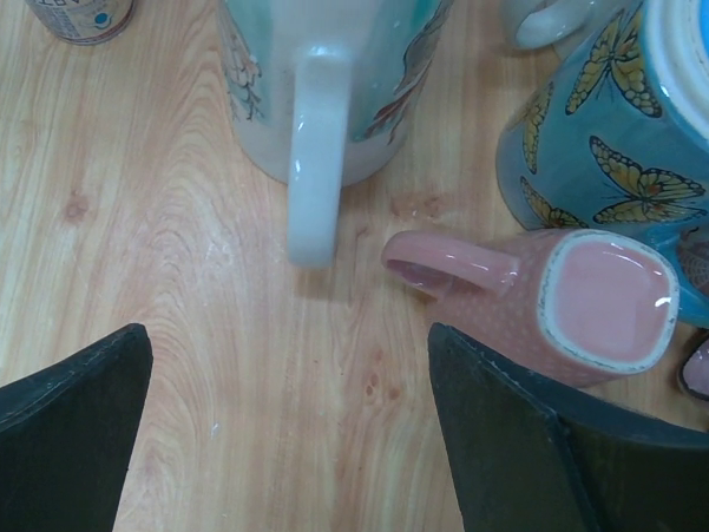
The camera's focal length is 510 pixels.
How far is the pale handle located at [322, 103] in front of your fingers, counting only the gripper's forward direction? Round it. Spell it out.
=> Five centimetres
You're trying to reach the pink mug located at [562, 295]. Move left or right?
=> Right
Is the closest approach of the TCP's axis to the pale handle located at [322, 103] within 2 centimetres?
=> No
